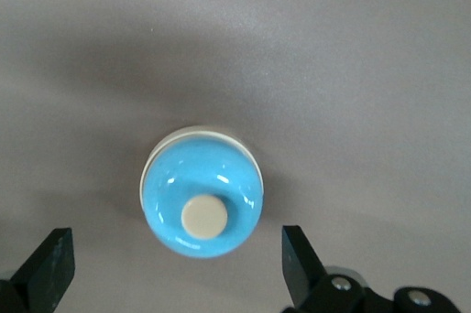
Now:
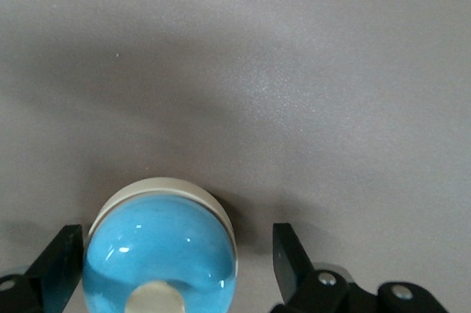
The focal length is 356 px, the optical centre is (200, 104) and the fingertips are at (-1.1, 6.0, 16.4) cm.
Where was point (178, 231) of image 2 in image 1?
[215, 160]
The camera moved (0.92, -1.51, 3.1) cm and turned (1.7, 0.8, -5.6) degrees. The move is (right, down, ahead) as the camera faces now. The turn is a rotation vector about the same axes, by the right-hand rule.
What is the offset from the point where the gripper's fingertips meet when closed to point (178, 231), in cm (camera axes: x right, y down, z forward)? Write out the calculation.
In image 1: (215, 160)
Lens distortion: small
Without the rotation = (215, 160) rotated by (-1.7, -0.8, 5.6) degrees = (204, 172)
Parallax in y = 172 − 231 = -59 px
Pixels from centre = 172 − 104 = 68 px
Depth = (focal length × move down − pixels from centre × move ahead) ÷ parallax = (356 × (-1.51) − 68 × 3.1) ÷ (-59) = (-537.56 − 210.8) ÷ (-59) = -748.36 ÷ (-59) = 12.7 cm
Right of the camera = (x − centre x) × depth ÷ focal length = (178 − 200) × 12.7 ÷ 356 = -0.8 cm
Down from the camera = (y − centre y) × depth ÷ focal length = (231 − 104) × 12.7 ÷ 356 = 4.5 cm
Offset = (right, down, depth) − fingertips = (-0.8, 4.5, 12.7) − (-1.1, 6.0, 16.4) = (0.3, -1.5, -3.7) cm
Between the fingers? no
